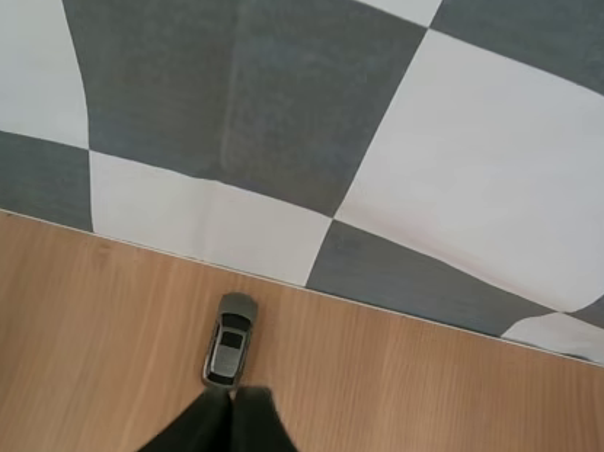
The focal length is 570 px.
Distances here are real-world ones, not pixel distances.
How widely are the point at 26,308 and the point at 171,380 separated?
109 millimetres

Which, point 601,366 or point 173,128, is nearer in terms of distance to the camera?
point 173,128

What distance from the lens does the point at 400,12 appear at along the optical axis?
0.223 metres

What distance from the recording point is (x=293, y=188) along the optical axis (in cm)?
33.8

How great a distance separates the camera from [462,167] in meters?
0.280

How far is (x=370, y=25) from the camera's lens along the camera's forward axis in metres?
0.232

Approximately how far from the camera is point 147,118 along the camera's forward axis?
0.317m

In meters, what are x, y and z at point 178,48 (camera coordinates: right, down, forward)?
(-0.058, -0.083, 0.269)

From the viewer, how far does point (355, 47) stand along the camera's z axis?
0.242 m

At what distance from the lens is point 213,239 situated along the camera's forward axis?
15.54 inches

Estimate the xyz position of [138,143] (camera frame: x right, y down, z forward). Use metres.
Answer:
(-0.097, -0.049, 0.337)

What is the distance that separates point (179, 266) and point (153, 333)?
0.052 metres

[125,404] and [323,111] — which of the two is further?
[125,404]

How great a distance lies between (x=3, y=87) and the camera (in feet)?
1.036

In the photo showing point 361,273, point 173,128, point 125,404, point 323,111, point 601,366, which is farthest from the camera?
point 601,366

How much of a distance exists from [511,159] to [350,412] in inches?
8.40

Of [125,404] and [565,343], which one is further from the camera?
[565,343]

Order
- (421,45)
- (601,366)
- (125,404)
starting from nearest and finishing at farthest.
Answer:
(421,45) < (125,404) < (601,366)

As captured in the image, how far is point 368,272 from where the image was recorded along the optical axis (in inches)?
15.54

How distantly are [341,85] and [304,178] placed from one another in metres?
0.076

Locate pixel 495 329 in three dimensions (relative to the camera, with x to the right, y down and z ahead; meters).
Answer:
(0.147, 0.079, 0.426)

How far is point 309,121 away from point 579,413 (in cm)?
31.4

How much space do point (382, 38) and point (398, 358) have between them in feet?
0.821
